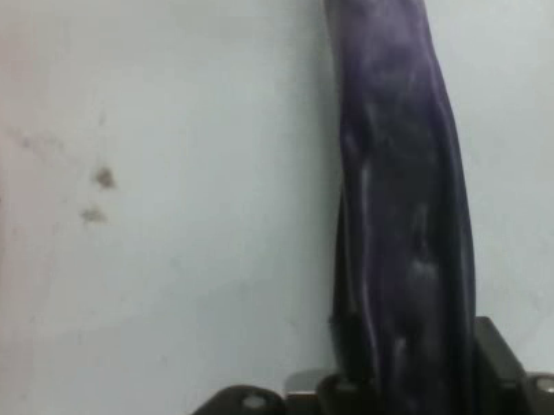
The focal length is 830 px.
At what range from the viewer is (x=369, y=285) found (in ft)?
0.543

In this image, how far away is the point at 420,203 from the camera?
171 millimetres

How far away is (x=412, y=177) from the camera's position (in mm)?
173

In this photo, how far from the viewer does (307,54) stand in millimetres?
251

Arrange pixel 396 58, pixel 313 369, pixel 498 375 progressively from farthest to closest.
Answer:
pixel 313 369, pixel 396 58, pixel 498 375

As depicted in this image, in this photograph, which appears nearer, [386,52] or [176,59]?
[386,52]

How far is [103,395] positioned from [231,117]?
0.090m

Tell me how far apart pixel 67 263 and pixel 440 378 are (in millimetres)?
131

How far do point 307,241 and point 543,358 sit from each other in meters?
0.073

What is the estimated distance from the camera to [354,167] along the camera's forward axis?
0.175 metres

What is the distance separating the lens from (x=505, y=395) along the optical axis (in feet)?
0.470

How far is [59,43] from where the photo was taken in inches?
10.22

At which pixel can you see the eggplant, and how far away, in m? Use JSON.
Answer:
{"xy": [396, 199], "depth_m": 0.171}

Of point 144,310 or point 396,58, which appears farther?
point 144,310

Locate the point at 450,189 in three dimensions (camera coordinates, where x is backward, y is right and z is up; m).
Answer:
(-0.172, 0.036, 0.004)

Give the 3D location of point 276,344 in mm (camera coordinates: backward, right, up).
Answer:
(-238, 0, -40)

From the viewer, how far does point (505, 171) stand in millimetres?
240
